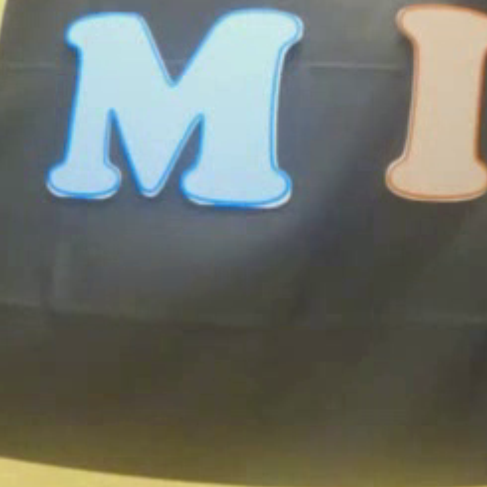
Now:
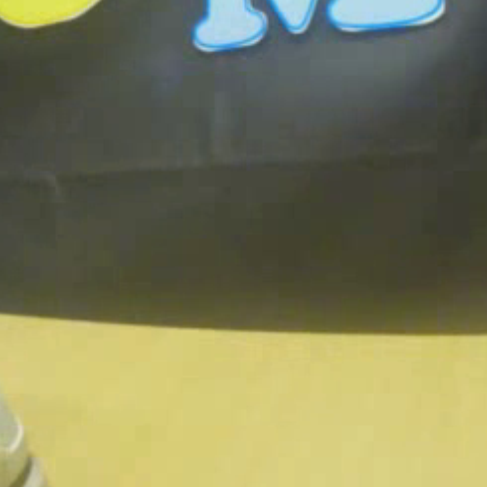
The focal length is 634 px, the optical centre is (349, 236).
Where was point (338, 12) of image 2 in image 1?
[191, 183]
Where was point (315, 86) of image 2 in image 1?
[156, 250]
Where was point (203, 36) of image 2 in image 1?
[57, 180]
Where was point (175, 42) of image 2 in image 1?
[28, 180]
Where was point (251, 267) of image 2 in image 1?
[72, 408]
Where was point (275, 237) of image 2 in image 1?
[98, 383]
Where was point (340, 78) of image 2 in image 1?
[181, 246]
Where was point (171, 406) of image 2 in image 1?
out of view
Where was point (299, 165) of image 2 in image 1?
[128, 320]
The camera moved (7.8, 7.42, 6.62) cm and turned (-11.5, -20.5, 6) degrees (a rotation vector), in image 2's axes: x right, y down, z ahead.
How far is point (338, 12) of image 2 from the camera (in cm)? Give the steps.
Same point in image 1: (191, 183)
Lens distortion: too large to triangulate
Estimated depth: about 74.3 cm
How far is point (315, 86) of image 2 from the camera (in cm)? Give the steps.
Same point in image 1: (156, 250)
Lens distortion: too large to triangulate
Estimated depth: about 77.4 cm
